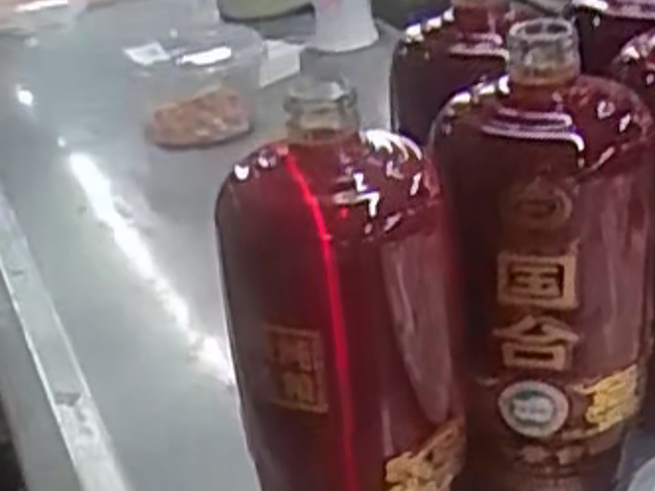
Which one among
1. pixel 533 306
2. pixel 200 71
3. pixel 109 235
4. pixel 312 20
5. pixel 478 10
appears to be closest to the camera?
pixel 533 306

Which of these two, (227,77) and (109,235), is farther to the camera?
(109,235)

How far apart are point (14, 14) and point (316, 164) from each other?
3.336 ft

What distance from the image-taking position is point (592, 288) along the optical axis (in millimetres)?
442

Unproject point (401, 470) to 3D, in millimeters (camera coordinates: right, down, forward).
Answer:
(26, 80, 424)

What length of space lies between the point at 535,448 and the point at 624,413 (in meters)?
0.037

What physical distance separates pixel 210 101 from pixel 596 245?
1.848 ft

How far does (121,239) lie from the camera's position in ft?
5.488

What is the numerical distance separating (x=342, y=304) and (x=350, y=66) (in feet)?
2.455

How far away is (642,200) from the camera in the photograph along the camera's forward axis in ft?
1.495

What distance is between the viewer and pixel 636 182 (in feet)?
1.474

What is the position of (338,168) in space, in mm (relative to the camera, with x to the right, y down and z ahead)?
(4, -26, 398)

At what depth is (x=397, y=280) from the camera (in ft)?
1.373

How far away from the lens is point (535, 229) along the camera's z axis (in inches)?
16.64

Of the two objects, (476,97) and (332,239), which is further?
(476,97)

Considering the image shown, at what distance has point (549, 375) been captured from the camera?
455 mm

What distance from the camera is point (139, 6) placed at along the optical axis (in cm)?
137.6

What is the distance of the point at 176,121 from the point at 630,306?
551 mm

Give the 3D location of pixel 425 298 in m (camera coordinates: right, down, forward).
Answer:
(0.036, 0.020, 0.440)

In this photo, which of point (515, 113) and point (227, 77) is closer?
point (515, 113)

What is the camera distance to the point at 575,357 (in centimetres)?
45.0

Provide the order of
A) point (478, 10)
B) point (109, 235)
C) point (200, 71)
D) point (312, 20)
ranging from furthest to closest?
point (109, 235)
point (312, 20)
point (200, 71)
point (478, 10)

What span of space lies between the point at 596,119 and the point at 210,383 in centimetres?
131.2
